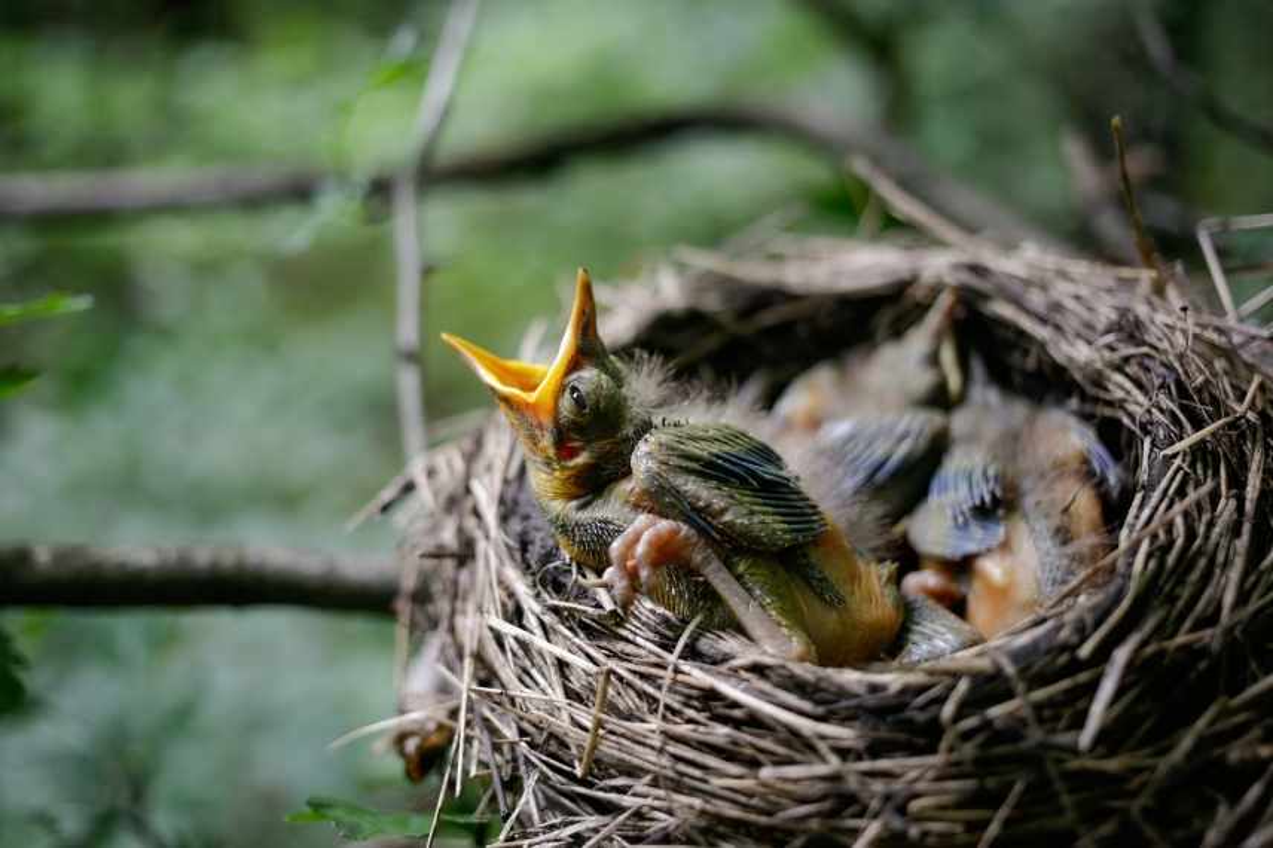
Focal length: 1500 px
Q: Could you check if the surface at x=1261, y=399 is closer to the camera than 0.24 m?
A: No
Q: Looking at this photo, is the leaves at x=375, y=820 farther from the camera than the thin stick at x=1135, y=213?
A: No
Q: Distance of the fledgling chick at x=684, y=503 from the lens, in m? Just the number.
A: 0.289
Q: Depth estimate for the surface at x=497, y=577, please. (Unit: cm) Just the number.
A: 31.2
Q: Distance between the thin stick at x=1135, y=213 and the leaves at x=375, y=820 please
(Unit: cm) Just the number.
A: 20.0
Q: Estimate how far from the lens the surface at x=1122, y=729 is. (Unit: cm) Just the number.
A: 25.1
